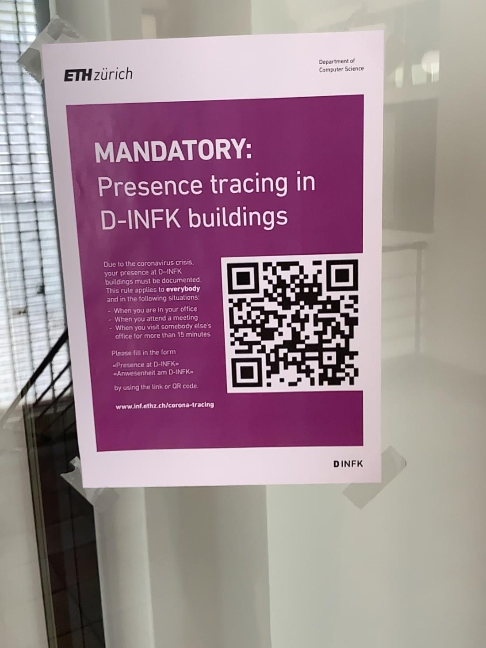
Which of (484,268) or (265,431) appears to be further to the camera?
(484,268)

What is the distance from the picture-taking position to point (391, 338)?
1.00m

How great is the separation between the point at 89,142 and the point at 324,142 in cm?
15

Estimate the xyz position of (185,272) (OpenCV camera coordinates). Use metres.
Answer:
(-0.04, -0.03, 0.47)

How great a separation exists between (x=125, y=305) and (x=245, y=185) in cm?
11

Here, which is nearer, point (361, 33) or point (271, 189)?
point (271, 189)

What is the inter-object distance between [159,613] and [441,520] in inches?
16.7

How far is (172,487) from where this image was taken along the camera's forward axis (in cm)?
98

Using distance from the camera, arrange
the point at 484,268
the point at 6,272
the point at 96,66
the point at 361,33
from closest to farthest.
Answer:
the point at 96,66, the point at 361,33, the point at 484,268, the point at 6,272

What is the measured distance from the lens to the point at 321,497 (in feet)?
3.72

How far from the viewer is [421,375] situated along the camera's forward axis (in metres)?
0.99

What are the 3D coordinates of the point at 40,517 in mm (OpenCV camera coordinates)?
(-283, 269, 1004)

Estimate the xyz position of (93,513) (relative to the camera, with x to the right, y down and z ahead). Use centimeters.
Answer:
(-21, 27, 103)

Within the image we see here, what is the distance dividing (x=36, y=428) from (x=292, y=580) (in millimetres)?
513

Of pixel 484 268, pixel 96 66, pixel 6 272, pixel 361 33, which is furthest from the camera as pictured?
pixel 6 272

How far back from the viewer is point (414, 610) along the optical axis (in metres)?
1.07

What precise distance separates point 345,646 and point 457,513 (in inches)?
13.2

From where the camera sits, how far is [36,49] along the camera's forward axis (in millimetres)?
513

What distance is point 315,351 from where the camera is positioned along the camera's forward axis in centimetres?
48

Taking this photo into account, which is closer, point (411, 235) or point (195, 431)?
point (195, 431)

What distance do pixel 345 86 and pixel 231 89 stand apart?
0.23 feet

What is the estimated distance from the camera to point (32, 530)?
1.04 metres

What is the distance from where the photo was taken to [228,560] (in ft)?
3.80
